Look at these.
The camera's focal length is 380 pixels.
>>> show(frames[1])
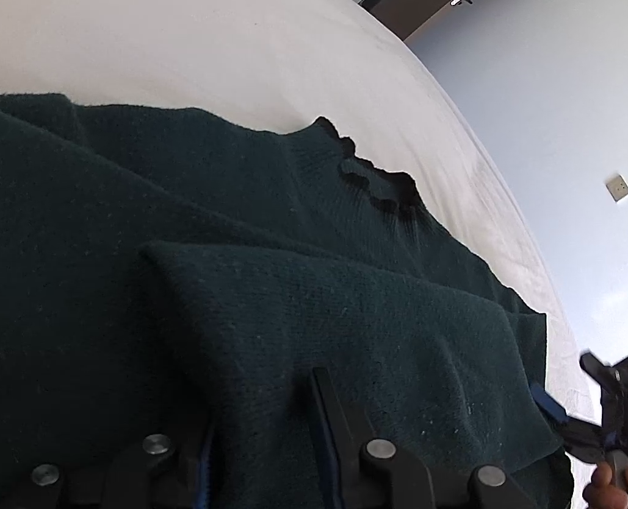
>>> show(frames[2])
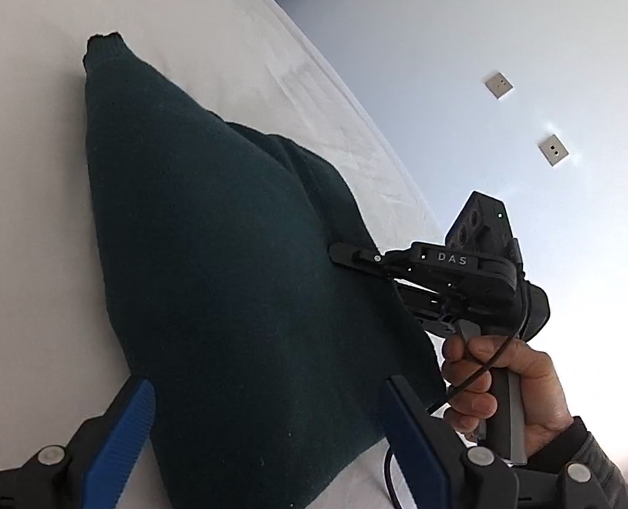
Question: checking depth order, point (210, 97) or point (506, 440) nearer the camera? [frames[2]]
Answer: point (506, 440)

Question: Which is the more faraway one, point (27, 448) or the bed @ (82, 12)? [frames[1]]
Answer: bed @ (82, 12)

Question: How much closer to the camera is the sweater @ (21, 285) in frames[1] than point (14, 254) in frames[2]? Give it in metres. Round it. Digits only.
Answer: 0.06

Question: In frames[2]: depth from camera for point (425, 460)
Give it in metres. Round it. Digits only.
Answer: 0.08

